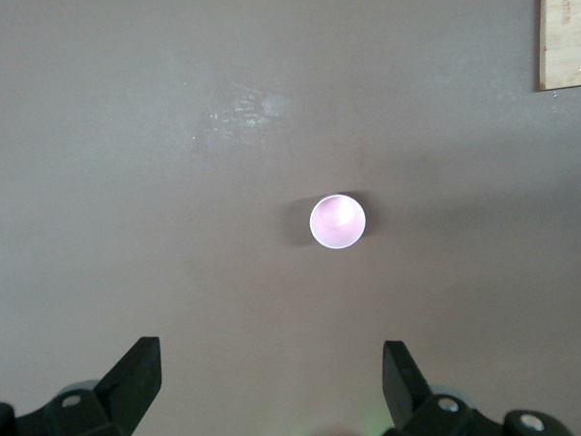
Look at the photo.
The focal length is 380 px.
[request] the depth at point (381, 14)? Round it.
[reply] about 54 cm
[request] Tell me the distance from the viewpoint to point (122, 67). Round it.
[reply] about 58 cm
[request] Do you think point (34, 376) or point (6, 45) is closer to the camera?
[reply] point (6, 45)
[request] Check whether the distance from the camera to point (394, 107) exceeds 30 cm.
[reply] yes
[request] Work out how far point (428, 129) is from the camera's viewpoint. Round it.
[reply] about 57 cm
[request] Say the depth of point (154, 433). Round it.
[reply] about 72 cm
